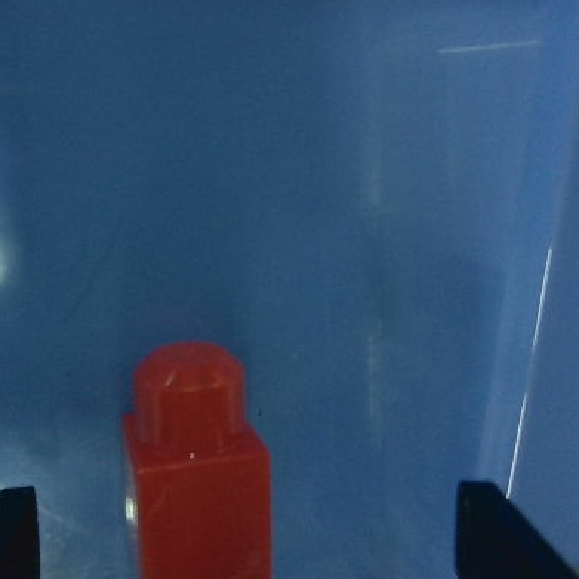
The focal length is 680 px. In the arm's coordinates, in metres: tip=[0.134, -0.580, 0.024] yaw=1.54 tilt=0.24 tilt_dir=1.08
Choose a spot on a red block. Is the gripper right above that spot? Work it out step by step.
Red block: pixel (200, 493)
Where the gripper would land: (242, 498)
Gap right in the picture ~ -0.011 m
Gap up in the picture ~ 0.006 m
Picture right, in the arm's axes = (cos(yaw), sin(yaw)) = (cos(1.54), sin(1.54)) = (0.031, 1.000)
Picture up, in the arm's axes = (-sin(yaw), cos(yaw)) = (-1.000, 0.031)
Move = gap right * picture right + gap up * picture up = -0.011 * (0.031, 1.000) + 0.006 * (-1.000, 0.031) = (-0.006, -0.011) m
Goal = tip + move = (0.134, -0.580) + (-0.006, -0.011) = (0.128, -0.591) m
Distance to move = sqrt((-0.006)**2 + (-0.011)**2) = 0.013 m
Lined up (within 0.02 m)? 0.013 < 0.02, so yes
